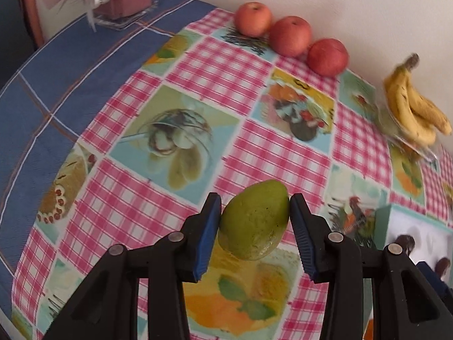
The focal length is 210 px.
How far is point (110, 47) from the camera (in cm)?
24.8
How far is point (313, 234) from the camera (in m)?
0.081
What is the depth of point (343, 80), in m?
0.370
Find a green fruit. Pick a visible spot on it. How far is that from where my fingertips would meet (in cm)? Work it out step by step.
Where the fingertips would meet: at (252, 197), depth ≈ 13.1 cm
Green fruit: at (253, 221), depth ≈ 10.4 cm
Forward = object depth - fingertip depth = 10.4 - 13.1 = -2.7 cm
Right of the fingertips ≈ 0.1 cm
Down from the fingertips ≈ 0.6 cm
Distance = √(forward² + right² + down²) = √((-2.7)² + 0.1² + 0.6²) = 2.8 cm
